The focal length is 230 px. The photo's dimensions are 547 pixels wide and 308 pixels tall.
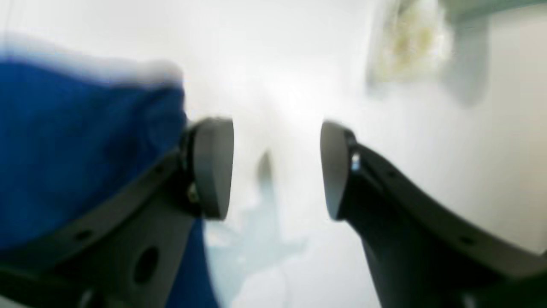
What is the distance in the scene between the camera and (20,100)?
117 millimetres

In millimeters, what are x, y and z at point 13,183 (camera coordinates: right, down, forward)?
(-133, 15, 118)

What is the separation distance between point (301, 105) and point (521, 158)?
0.468 m

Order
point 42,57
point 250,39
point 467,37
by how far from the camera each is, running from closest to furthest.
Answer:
point 42,57
point 250,39
point 467,37

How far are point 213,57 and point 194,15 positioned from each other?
0.094 ft

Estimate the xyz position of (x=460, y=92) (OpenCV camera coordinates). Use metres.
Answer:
(0.257, -0.085, 0.320)

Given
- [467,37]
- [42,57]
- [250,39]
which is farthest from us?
[467,37]

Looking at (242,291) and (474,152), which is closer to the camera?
(242,291)

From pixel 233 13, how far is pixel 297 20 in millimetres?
56

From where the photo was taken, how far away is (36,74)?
120 mm

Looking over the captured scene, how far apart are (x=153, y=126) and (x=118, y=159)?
0.028 meters

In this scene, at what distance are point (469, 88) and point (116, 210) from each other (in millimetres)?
429

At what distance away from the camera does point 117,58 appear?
0.459 feet

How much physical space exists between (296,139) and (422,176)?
19.0 centimetres

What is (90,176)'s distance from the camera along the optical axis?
132mm

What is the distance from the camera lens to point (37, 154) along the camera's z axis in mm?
121

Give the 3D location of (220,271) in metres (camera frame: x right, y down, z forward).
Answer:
(-0.040, 0.088, 0.176)

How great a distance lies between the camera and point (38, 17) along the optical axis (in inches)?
4.81

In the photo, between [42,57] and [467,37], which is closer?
[42,57]

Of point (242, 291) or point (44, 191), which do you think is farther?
point (242, 291)

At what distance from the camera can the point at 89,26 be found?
0.133 metres

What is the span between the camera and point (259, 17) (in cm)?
18.0

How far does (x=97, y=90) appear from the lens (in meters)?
0.132
